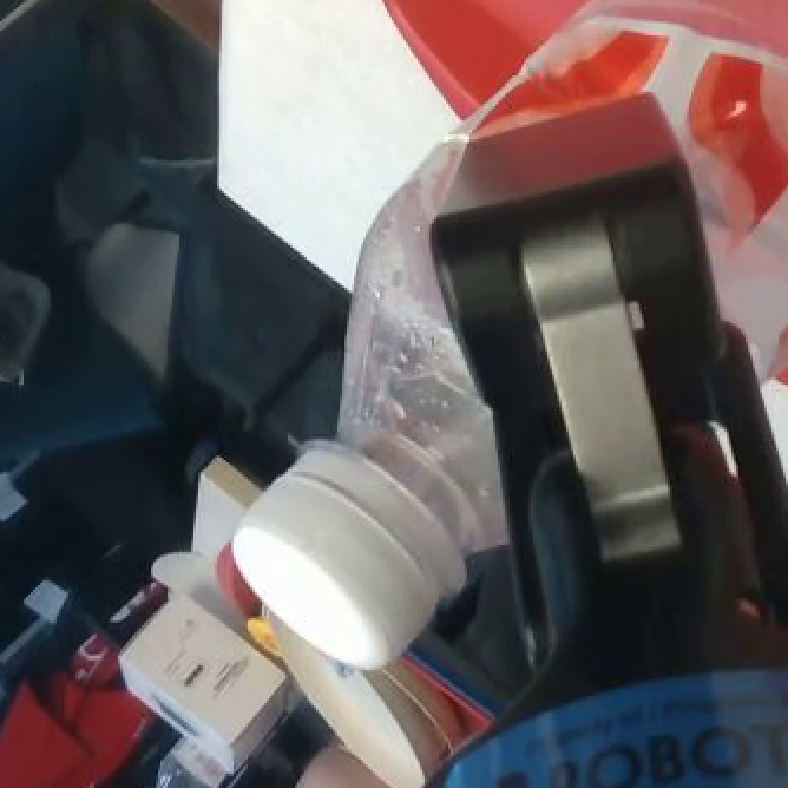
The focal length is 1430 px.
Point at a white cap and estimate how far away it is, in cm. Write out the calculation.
Location: (340, 550)
Edges: (270, 489), (423, 626)
Apparent size = sqrt((423 - 270)^2 + (626 - 489)^2) = 205 px
Physical size ≈ 3.2 cm
Depth = focal length * physical size / apparent size = 1430 * 3.2 / 205 = 22.3 cm
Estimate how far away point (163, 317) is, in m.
2.173
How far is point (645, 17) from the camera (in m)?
0.205
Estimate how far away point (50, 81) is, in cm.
192.0
